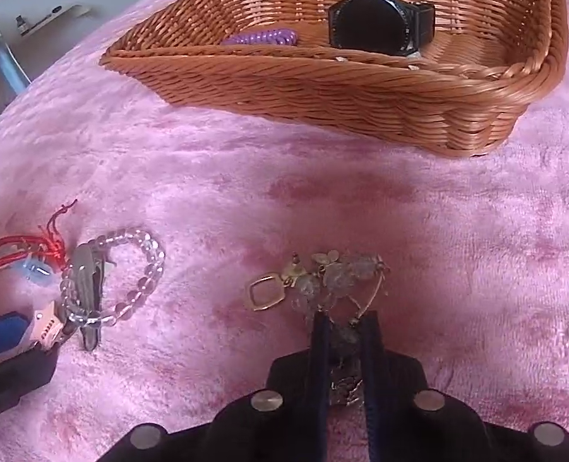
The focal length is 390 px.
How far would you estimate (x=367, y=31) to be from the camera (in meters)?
0.192

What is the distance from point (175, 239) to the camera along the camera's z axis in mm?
178

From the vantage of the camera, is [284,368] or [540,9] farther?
[540,9]

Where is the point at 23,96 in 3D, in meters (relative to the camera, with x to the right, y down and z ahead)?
(-0.420, -0.206, 0.485)

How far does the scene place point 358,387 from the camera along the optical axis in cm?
11.2

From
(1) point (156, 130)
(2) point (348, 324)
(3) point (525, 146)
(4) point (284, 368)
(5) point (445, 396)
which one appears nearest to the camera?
(5) point (445, 396)

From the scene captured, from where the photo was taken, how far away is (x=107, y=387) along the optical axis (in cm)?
13.7

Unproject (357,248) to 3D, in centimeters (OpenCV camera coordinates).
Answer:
(2.8, 0.7, 14.9)

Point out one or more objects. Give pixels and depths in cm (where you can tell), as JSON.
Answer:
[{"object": "gold charm bracelet", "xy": [321, 282]}, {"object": "wicker basket", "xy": [347, 100], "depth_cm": 17.0}, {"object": "black watch", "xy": [379, 21], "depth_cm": 18.6}, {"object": "purple coil hair tie", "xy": [261, 38]}]

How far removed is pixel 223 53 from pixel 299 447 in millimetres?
167

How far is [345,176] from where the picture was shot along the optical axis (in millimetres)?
177

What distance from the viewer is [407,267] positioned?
0.453 feet

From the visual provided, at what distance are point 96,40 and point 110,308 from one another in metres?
0.574

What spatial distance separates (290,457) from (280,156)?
152 millimetres

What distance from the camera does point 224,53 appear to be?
17.2cm

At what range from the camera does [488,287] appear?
0.403ft

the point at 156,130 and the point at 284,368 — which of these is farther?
the point at 156,130

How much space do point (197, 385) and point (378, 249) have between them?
8.5 cm
